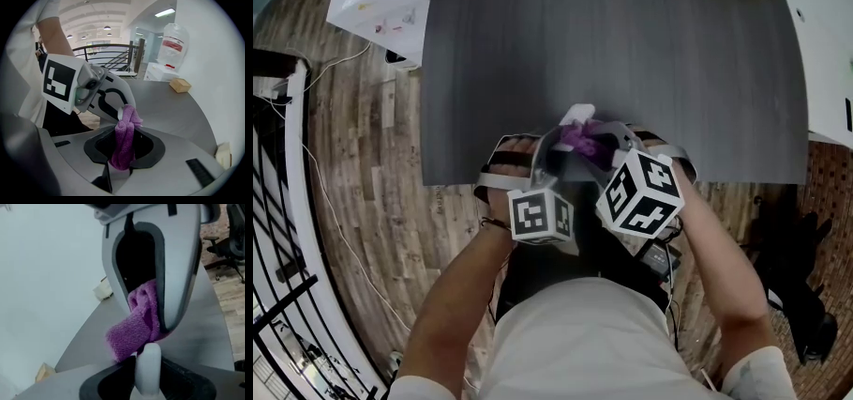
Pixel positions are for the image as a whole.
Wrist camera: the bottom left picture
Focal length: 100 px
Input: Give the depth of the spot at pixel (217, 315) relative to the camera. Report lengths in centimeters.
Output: The depth is 12.6 cm.
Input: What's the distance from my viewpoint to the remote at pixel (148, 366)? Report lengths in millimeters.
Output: The camera is 55 mm from the remote at pixel (148, 366).
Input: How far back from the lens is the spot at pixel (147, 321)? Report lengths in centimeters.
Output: Around 8.9 cm.
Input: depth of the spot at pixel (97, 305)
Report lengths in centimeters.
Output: 83.8 cm or so.
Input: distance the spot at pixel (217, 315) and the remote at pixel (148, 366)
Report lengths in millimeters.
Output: Approximately 178 mm.
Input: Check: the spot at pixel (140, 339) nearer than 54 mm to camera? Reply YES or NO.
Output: NO.
